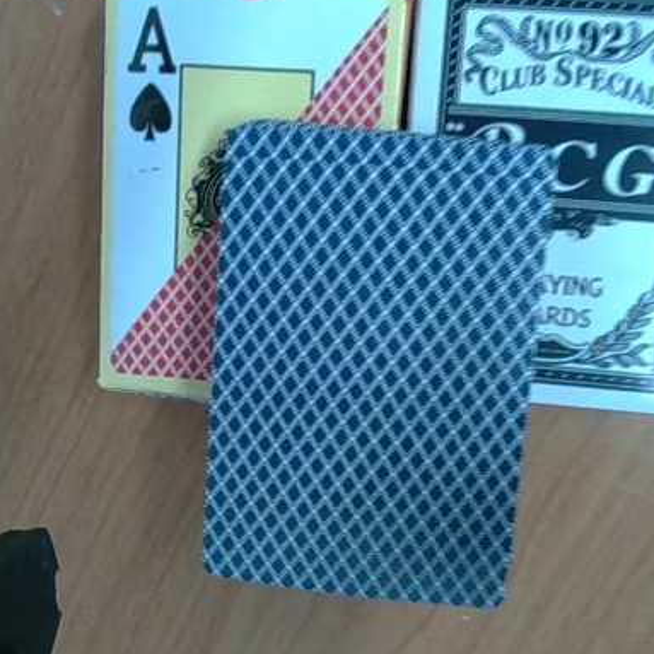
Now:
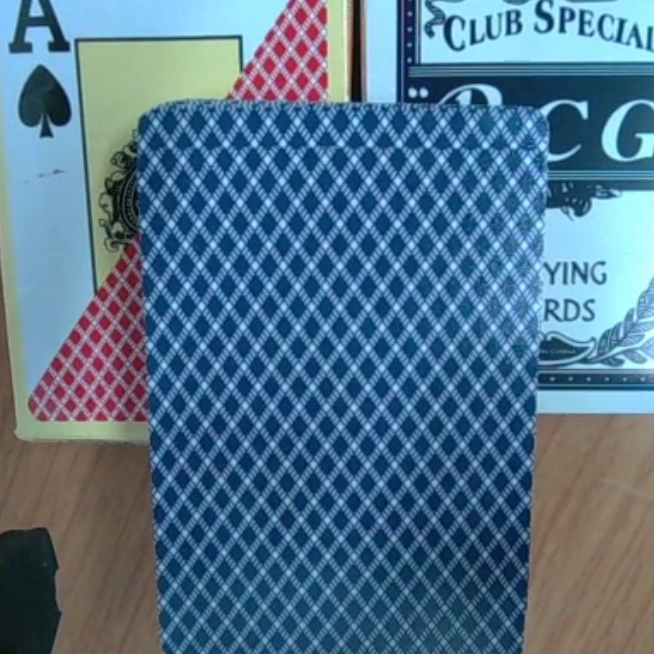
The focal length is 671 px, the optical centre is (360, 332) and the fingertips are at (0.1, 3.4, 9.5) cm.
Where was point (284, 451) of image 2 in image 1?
[320, 408]
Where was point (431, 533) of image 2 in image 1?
[434, 489]
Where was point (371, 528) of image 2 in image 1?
[384, 480]
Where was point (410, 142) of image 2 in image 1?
[443, 166]
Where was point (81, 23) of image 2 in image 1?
[187, 52]
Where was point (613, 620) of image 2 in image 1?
[593, 599]
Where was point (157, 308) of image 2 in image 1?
[229, 283]
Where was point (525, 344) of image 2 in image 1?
[524, 337]
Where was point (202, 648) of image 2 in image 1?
[236, 568]
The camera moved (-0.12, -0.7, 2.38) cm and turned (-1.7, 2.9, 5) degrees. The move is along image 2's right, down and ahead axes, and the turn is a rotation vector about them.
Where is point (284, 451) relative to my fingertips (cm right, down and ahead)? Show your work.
In image 1: (320, 408)
Lens distortion: small
Corrected for the turn = (320, 408) rotated by (1.7, -2.9, -5) degrees = (292, 393)
Shift in y = 393 − 451 = -58 px
Pixels from centre = 393 − 332 = 61 px
Depth = (focal length × move down − pixels from centre × move ahead) / shift = (671 × (-0.7) − 61 × 2.38) / (-58) = (-469.7 − 145.18) / (-58) = -614.88 / (-58) = 10.6 cm
Right of the camera = (x − centre x) × depth / focal length = (284 − 360) × 10.6 / 671 = -1.2 cm
Down from the camera = (y − centre y) × depth / focal length = (451 − 332) × 10.6 / 671 = 1.9 cm
Offset = (right, down, depth) − fingertips = (-1.2, 1.9, 10.6) − (0.1, 3.4, 9.5) = (-1.3, -1.5, 1.1) cm
Would closing now pinch that exact spot? no
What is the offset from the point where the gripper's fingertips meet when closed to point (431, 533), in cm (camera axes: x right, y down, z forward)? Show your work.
In image 1: (434, 489)
Lens distortion: small
Corrected for the turn = (434, 489) rotated by (1.7, -2.9, -5) degrees = (412, 462)
Shift in y = 462 − 533 = -71 px
Pixels from centre = 462 − 332 = 130 px
Depth = (focal length × move down − pixels from centre × move ahead) / shift = (671 × (-0.7) − 130 × 2.38) / (-71) = (-469.7 − 309.4) / (-71) = -779.1 / (-71) = 11.0 cm
Right of the camera = (x − centre x) × depth / focal length = (431 − 360) × 11.0 / 671 = 1.2 cm
Down from the camera = (y − centre y) × depth / focal length = (533 − 332) × 11.0 / 671 = 3.3 cm
Offset = (right, down, depth) − fingertips = (1.2, 3.3, 11.0) − (0.1, 3.4, 9.5) = (1.1, -0.1, 1.5) cm
Would closing now pinch that exact spot? maybe
